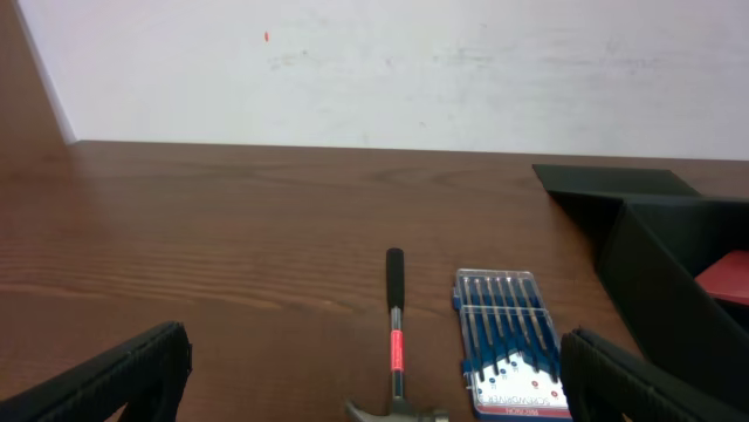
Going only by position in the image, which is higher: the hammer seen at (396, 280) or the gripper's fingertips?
the hammer seen at (396, 280)
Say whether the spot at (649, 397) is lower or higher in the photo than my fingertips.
lower
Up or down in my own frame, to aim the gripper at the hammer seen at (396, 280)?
down
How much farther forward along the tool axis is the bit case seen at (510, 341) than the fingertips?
approx. 0.14 meters
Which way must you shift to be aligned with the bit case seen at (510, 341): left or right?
right
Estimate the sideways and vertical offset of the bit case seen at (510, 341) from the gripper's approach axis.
0.10 meters right and 0.14 meters down
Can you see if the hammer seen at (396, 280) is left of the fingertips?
no
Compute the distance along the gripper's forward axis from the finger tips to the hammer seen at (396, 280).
approx. 0.22 meters
